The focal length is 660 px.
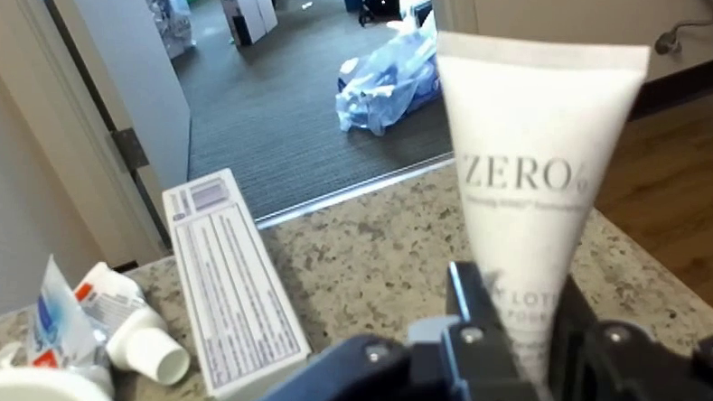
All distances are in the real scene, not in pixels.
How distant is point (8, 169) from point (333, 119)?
1.19 m

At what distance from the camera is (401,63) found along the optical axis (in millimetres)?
2159

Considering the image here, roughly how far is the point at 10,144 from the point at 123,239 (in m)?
0.36

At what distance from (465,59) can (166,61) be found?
229.7 centimetres

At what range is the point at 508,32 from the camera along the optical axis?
1.56 m

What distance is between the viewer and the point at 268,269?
245 mm

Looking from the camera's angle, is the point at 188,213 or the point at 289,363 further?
the point at 188,213

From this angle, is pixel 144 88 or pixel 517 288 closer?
pixel 517 288

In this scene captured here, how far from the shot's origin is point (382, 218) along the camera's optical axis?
1.013 ft

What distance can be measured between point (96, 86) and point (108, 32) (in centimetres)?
19.2

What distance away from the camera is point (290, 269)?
291 millimetres

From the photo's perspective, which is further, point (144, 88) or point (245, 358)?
point (144, 88)

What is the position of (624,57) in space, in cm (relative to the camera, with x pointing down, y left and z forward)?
(-3.0, -5.7, 13.9)

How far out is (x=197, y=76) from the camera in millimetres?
2835

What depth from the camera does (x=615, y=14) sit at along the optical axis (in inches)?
63.45

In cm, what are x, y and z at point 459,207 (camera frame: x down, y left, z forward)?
(0.3, -4.7, 30.3)

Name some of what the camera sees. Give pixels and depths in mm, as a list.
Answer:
- white tube (536,140): 142 mm
- counter (379,266): 280 mm

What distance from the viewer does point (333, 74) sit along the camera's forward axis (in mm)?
2542
